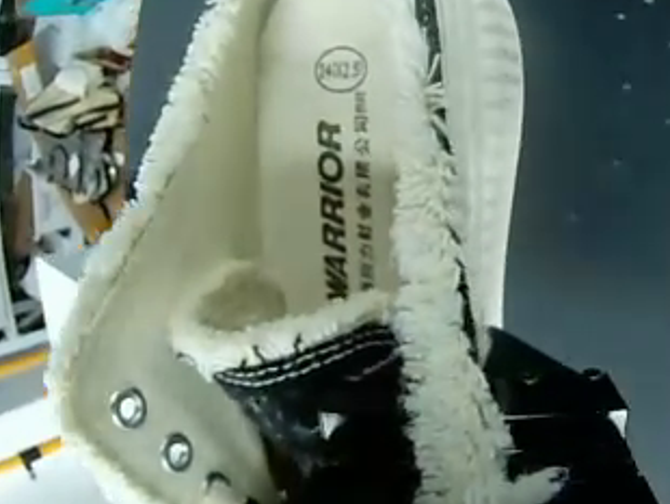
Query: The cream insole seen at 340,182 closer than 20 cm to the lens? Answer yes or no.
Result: Yes.
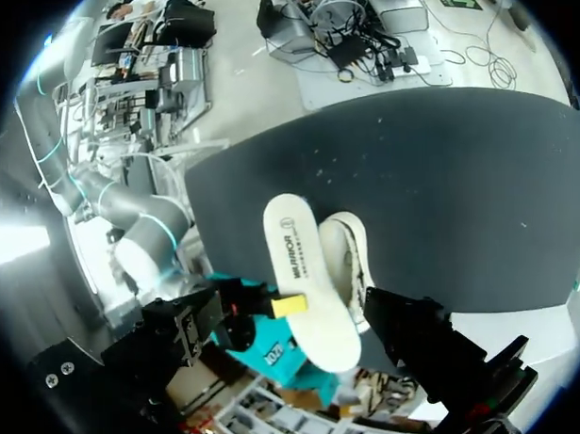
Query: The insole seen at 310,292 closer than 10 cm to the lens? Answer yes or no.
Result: No.
